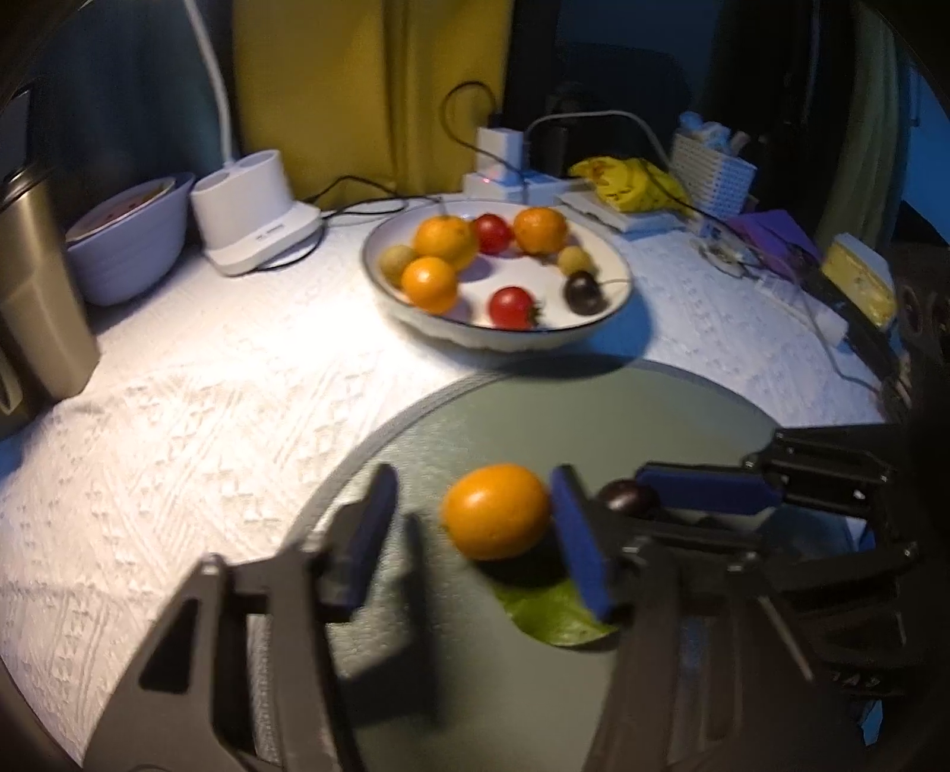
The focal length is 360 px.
In image coordinates, must the green leaf move up or down to reach the red tomato seen at column 493, row 234? Answer in JSON.
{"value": "up"}
Is the orange seen at column 496, row 513 closer to the camera than the red tomato seen at column 493, row 234? Answer closer if so, farther if not. Answer in JSON.
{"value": "closer"}
Is the 1.4 centimetres finger gap too small to fit the orange seen at column 496, row 513? Answer in JSON.
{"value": true}
Moving the green leaf so it sits at the red tomato seen at column 493, row 234: farther from the camera, or closer to the camera? Answer in JSON.
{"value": "farther"}
Which way, up or down in the image, would the red tomato seen at column 493, row 234 have to slide to end up at the orange seen at column 496, row 513? Answer in JSON.
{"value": "down"}
